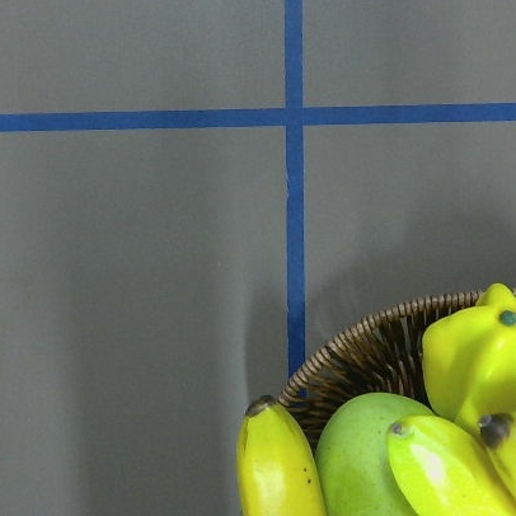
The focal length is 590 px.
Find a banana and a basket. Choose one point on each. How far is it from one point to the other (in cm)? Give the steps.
Banana: at (278, 483), depth ≈ 25.3 cm
Basket: at (375, 356), depth ≈ 30.8 cm
Offset in the image plane ≈ 6.6 cm
Depth offset = 30.8 - 25.3 = 5.5 cm
Distance = √(offset in the image plane² + depth offset²) = √(6.6² + 5.5²) = 8.6 cm
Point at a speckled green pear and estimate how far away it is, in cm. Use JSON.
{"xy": [359, 483], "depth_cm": 26.1}
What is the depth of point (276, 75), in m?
0.332
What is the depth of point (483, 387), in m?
0.237
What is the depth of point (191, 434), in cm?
33.6
